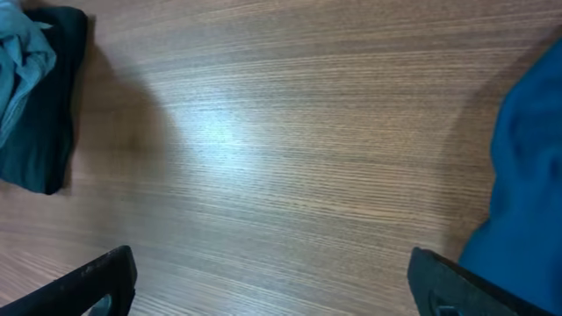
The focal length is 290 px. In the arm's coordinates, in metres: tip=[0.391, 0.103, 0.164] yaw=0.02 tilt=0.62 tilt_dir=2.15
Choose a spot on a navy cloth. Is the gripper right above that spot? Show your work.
Navy cloth: pixel (512, 254)
Where the gripper would land: (347, 211)
Error right in the picture ≈ 0.116 m
Error up in the picture ≈ -0.024 m
Picture right, in the arm's axes = (cos(yaw), sin(yaw)) = (cos(0.02), sin(0.02)) = (1.000, 0.020)
Picture up, in the arm's axes = (-sin(yaw), cos(yaw)) = (-0.020, 1.000)
Move = error right × picture right + error up × picture up = 0.116 × (1.000, 0.020) + (-0.024) × (-0.020, 1.000) = (0.116, -0.022) m
Goal = tip + move = (0.391, 0.103) + (0.116, -0.022) = (0.507, 0.081) m
Distance to move = √(0.116² + (-0.022)²) = 0.118 m
Lined up (within 0.02 m)? 0.118 ≥ 0.02, so no
